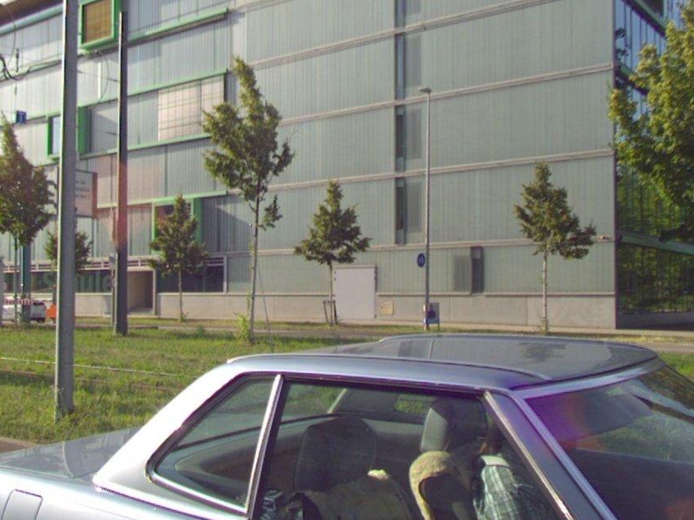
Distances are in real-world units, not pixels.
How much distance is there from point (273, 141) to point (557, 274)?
21.6 meters

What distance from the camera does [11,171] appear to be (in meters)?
25.9

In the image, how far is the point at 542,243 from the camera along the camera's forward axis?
3378 cm

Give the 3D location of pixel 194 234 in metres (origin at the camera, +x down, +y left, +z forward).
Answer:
(-1.34, 8.30, 44.18)

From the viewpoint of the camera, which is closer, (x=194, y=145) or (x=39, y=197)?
(x=39, y=197)

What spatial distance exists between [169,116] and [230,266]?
415 inches

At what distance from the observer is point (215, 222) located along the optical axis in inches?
1944

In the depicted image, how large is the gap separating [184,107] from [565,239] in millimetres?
27445

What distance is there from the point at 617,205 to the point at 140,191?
29350 mm

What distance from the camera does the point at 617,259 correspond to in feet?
123

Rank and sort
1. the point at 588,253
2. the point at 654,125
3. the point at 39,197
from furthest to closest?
the point at 588,253
the point at 39,197
the point at 654,125

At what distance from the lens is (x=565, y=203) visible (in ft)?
107

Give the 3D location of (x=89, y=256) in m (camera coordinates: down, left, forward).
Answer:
(-0.25, 16.05, 49.84)

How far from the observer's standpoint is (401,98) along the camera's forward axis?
141 ft

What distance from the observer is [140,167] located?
174 ft

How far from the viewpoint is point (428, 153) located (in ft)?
138

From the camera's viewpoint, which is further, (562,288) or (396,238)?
(396,238)

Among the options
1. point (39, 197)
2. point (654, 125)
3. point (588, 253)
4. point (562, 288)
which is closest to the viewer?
point (654, 125)

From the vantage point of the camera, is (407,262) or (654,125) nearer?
(654,125)

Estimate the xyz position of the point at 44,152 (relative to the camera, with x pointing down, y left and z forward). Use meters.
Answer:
(-7.68, 21.99, 57.59)

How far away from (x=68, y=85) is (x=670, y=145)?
10.4 m

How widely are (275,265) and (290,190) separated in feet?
13.9

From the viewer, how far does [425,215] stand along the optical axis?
36097 millimetres
